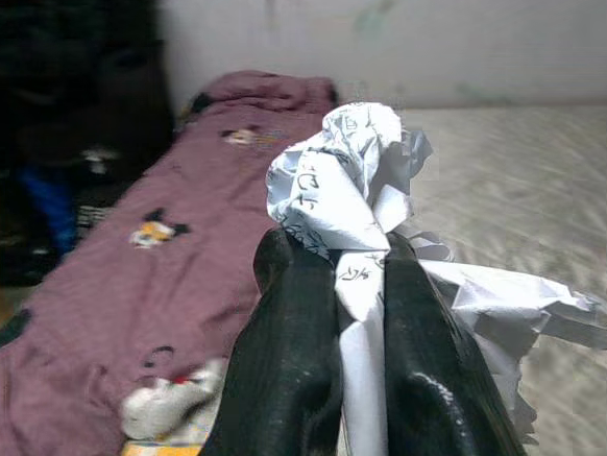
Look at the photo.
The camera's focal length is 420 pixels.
From the camera, how far is the crumpled white paper @ [348, 178] in centimeters? Just the number. It may not be in the frame, in which case answer "N/A". 8.5
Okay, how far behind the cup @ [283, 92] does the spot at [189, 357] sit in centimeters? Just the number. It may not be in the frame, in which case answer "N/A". N/A
is the spot at [361, 422] behind the spot at [17, 321] depth-wise
(Y/N) N
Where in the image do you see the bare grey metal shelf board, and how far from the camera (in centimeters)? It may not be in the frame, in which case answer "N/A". N/A
